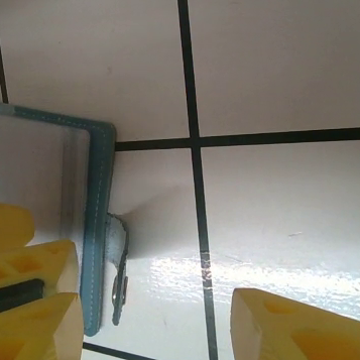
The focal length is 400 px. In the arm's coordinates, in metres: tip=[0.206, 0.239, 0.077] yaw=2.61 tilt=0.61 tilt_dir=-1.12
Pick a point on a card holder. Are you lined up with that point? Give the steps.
Card holder: at (26, 156)
Going straight down, the gripper lands at: (243, 233)
Error right in the picture ≈ -0.102 m
Error up in the picture ≈ 0.026 m
Picture right, in the arm's axes = (cos(yaw), sin(yaw)) = (cos(2.61), sin(2.61)) = (-0.862, 0.507)
Picture up, in the arm's axes = (-sin(yaw), cos(yaw)) = (-0.507, -0.862)
Move = error right × picture right + error up × picture up = -0.102 × (-0.862, 0.507) + 0.026 × (-0.507, -0.862) = (0.075, -0.074) m
Target = tip + move = (0.206, 0.239) + (0.075, -0.074) = (0.281, 0.165) m
Distance to move = √(0.075² + (-0.074)²) = 0.105 m
Lined up (within 0.02 m)? 0.105 ≥ 0.02, so no
